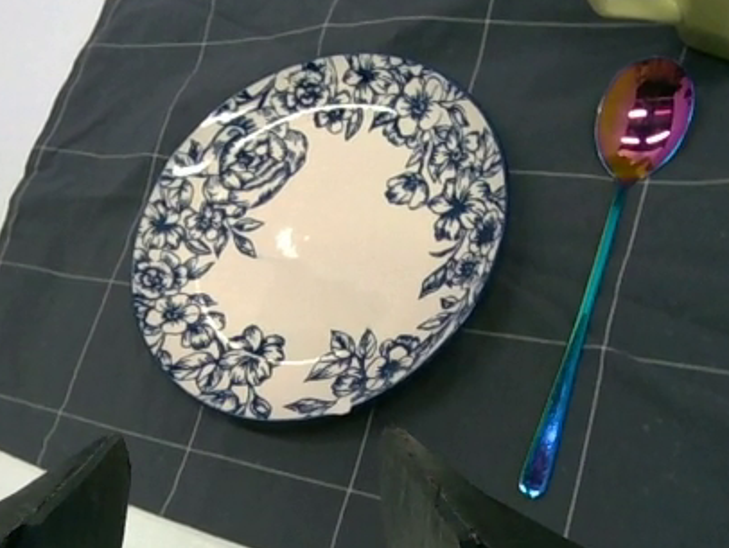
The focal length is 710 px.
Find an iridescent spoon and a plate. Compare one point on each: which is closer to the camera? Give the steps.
Iridescent spoon: pixel (647, 103), depth ≈ 31.5 cm
Plate: pixel (320, 229), depth ≈ 38.8 cm
Depths: 31.5 < 38.8
Answer: iridescent spoon
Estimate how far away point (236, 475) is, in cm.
37.1
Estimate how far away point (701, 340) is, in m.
0.29
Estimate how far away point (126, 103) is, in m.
0.49
